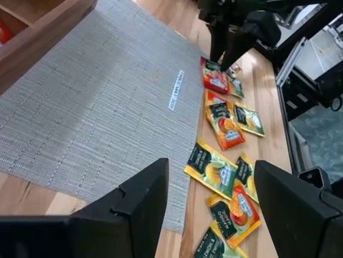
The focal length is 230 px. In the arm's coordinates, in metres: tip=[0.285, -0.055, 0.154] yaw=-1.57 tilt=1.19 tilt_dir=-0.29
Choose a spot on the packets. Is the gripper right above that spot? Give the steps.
Packets: at (218, 121)
Going straight down, the gripper lands at: (105, 250)
Gap right in the picture ≈ 0.124 m
Gap up in the picture ≈ 0.211 m
Picture right, in the arm's axes = (cos(yaw), sin(yaw)) = (cos(-1.57), sin(-1.57)) = (0.001, -1.000)
Picture up, in the arm's axes = (-sin(yaw), cos(yaw)) = (1.000, 0.001)
Move = gap right · picture right + gap up · picture up = 0.124 · (0.001, -1.000) + 0.211 · (1.000, 0.001) = (0.211, -0.124) m
Goal = tip + move = (0.285, -0.055) + (0.211, -0.124) = (0.496, -0.179) m
Length of the move = √(0.211² + (-0.124)²) = 0.245 m
Lined up (within 0.02 m)? 0.245 ≥ 0.02, so no
